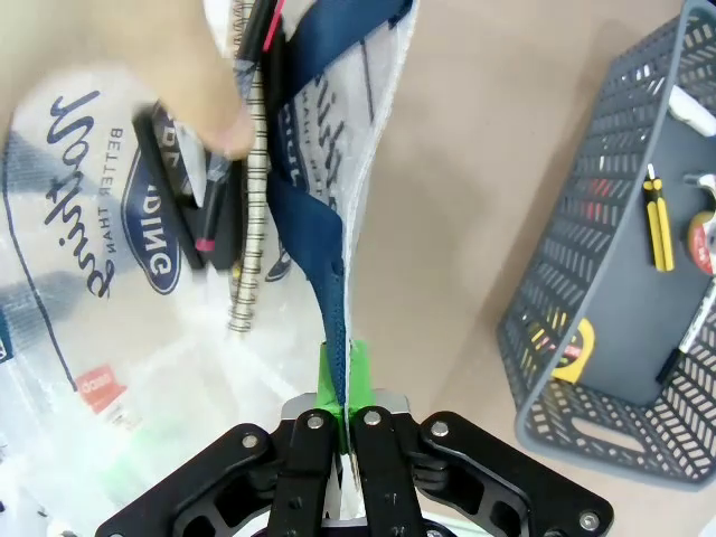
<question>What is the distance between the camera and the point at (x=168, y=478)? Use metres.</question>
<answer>0.082 m.</answer>
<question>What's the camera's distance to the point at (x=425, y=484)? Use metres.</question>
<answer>Roughly 0.098 m.</answer>
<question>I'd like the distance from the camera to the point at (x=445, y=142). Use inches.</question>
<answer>It's 11.3 in away.</answer>
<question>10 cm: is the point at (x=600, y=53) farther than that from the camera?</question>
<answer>yep</answer>
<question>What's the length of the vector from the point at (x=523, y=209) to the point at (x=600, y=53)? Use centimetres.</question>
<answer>I get 15.2 cm.</answer>
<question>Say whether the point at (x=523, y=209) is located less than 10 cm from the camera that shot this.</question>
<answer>nope</answer>
